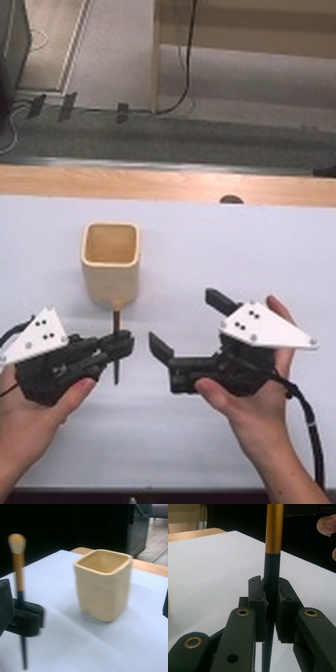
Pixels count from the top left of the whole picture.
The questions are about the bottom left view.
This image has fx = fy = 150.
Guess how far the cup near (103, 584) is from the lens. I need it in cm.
23.5 centimetres
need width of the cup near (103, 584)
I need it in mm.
96 millimetres
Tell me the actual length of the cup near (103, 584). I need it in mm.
134 millimetres
